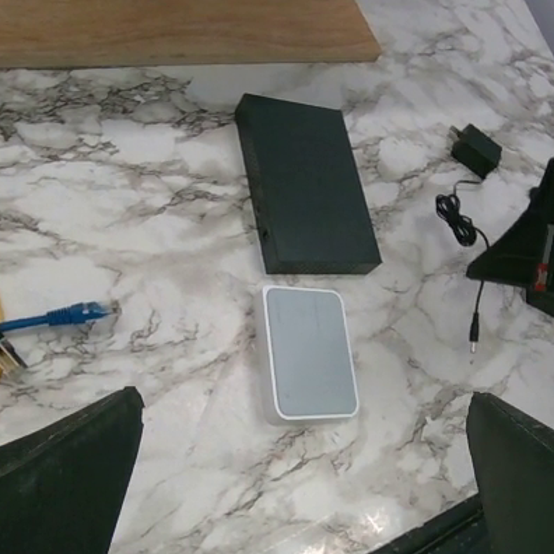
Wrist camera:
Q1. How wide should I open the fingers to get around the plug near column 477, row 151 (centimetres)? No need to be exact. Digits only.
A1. 4

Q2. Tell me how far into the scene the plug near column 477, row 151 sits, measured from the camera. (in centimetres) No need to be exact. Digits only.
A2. 60

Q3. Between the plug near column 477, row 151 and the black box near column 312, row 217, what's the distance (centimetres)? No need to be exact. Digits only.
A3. 25

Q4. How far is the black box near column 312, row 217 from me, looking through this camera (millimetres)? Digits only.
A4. 453

